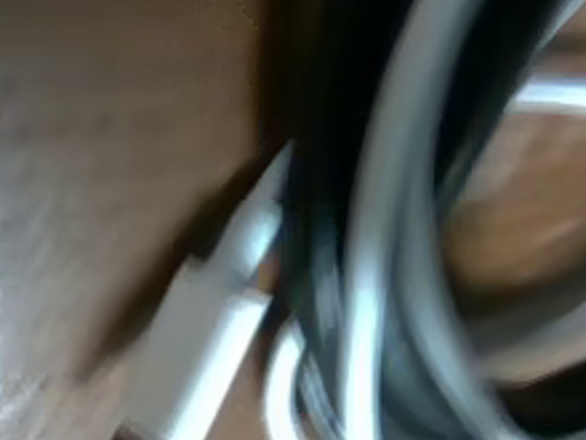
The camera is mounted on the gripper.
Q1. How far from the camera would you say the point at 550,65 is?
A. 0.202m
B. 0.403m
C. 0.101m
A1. C

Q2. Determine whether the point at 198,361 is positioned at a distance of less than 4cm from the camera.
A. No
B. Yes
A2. A

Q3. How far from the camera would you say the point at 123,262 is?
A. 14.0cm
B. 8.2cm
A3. B

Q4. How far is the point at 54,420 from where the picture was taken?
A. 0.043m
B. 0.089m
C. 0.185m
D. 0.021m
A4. B

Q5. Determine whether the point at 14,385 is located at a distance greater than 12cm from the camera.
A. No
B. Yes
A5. A

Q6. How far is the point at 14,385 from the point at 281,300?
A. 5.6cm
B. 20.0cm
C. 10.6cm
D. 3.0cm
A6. D

